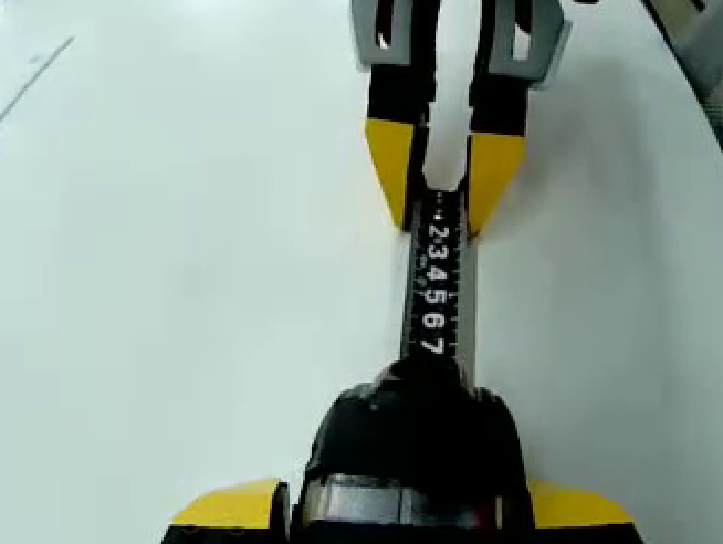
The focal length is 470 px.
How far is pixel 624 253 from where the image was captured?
0.613ft

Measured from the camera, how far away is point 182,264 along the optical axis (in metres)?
0.218

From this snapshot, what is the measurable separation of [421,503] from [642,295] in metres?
0.150

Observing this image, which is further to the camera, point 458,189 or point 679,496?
point 458,189

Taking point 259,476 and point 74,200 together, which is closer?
point 259,476

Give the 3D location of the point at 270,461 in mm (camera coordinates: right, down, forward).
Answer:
(-35, 70, 164)

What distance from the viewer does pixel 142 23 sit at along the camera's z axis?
15.53 inches

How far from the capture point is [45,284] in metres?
0.227

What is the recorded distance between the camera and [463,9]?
12.26 inches

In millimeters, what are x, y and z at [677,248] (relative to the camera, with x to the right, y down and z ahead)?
(147, -10, 183)

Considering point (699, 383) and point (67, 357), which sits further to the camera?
point (67, 357)

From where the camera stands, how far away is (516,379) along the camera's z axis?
16.7 cm

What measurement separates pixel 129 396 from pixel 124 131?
192 mm

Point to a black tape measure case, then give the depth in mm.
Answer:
[410,525], 74 mm

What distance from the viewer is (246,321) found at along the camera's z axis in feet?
0.645

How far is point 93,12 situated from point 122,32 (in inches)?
5.57

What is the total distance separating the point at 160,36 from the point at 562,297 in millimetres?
396

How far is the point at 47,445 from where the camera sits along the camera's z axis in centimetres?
17.6
